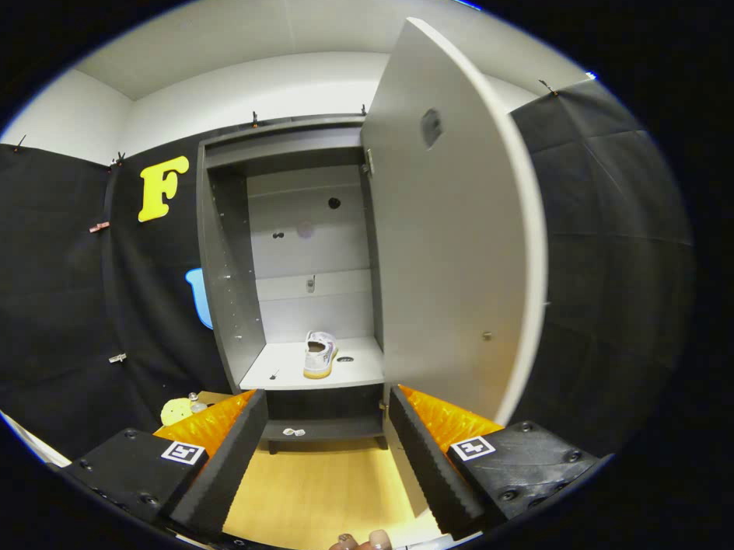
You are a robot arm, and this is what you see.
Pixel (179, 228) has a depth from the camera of 78.0 cm.
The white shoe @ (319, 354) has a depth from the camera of 53.3 cm.
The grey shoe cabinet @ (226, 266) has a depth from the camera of 51.9 cm.
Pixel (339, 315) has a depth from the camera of 75.6 cm.
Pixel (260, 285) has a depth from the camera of 71.4 cm.
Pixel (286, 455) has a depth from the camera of 53.2 cm.
